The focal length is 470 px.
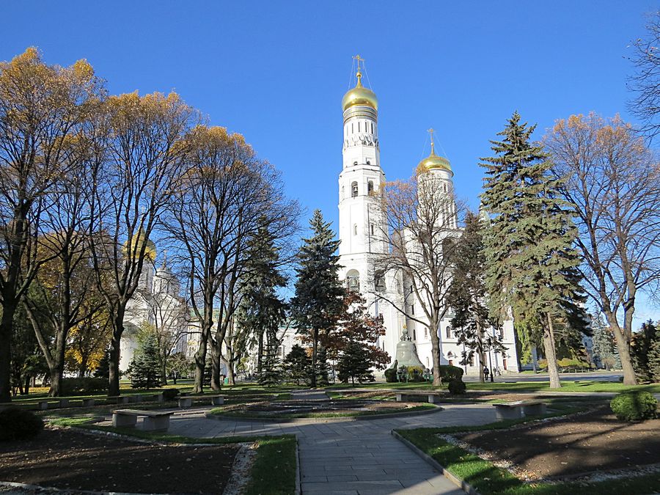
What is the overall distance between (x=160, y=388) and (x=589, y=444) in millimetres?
36554

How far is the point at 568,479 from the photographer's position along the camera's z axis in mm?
6215

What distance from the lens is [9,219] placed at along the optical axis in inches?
704

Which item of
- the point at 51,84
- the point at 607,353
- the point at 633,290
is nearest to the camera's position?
the point at 51,84

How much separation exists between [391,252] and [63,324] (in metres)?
19.0

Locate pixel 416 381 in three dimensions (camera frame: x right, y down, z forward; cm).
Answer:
(668, 1040, 3647)

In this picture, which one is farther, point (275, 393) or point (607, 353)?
point (607, 353)

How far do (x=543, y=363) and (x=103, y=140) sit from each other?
6397cm

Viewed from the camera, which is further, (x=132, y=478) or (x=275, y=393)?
(x=275, y=393)

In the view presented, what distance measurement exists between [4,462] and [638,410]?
12.3m

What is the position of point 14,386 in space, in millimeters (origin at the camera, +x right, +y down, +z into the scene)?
(-24261, 10707, 36156)

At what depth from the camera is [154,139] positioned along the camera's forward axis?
74.1 feet

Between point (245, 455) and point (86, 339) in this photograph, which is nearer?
point (245, 455)

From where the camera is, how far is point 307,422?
43.2 ft

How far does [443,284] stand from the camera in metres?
28.8

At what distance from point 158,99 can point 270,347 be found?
22278 mm

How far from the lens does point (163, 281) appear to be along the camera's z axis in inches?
1778

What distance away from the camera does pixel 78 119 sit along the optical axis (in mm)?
19641

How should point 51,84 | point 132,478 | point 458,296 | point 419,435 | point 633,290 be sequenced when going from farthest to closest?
point 458,296 → point 633,290 → point 51,84 → point 419,435 → point 132,478

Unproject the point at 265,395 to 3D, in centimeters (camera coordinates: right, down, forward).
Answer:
(-335, 774, 2459)

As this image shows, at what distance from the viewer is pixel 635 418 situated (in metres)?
10.2

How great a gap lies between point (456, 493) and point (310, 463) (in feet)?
8.76

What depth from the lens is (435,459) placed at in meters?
7.56
